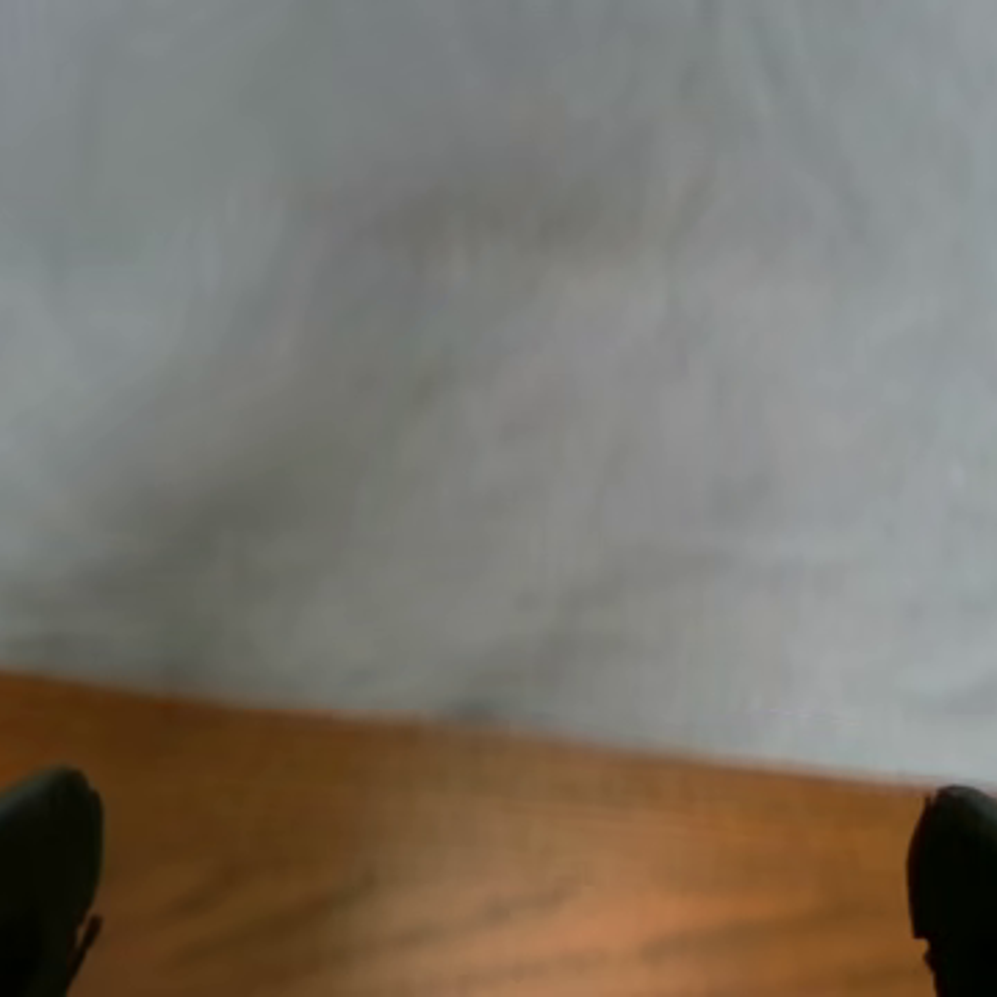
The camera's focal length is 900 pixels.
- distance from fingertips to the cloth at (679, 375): 13.4 centimeters.
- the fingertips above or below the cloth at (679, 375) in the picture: Below.
